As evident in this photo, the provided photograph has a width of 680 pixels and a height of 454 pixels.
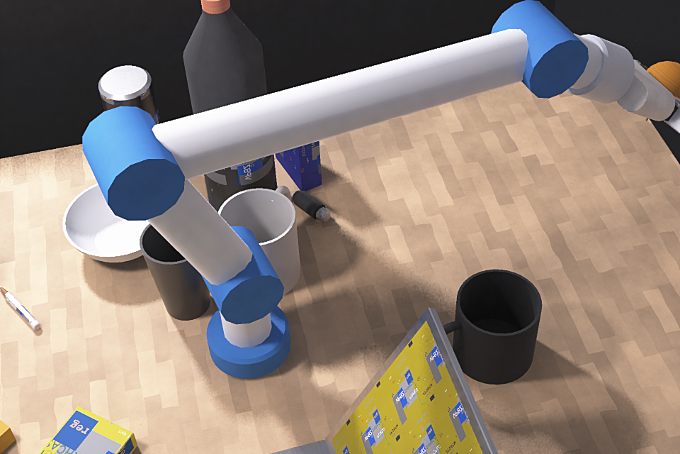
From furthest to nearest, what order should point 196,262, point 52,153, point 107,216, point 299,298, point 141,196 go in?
point 52,153 → point 107,216 → point 299,298 → point 196,262 → point 141,196

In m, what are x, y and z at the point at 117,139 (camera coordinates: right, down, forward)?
(-0.188, -0.074, 0.878)

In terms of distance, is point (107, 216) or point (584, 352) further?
point (107, 216)

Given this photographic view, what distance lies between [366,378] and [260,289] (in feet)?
0.570

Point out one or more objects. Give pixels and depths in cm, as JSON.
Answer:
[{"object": "plug", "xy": [311, 206], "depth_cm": 128.1}, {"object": "mug", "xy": [496, 313], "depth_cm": 116.5}]

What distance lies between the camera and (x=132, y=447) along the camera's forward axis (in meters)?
1.071

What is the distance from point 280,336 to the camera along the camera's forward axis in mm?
1128

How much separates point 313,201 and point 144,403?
0.330m

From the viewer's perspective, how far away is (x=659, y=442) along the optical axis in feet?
3.494

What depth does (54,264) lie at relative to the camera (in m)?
1.255

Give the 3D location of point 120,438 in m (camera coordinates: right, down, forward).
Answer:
(-0.224, 0.215, 1.059)

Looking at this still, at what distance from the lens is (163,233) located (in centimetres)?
96.1

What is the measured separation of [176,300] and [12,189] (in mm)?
333

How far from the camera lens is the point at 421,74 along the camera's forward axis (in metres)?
0.975

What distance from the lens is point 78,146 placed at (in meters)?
1.397

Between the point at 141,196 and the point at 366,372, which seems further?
the point at 366,372

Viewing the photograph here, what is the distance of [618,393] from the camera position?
1.106 m

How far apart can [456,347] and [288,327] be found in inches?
7.26
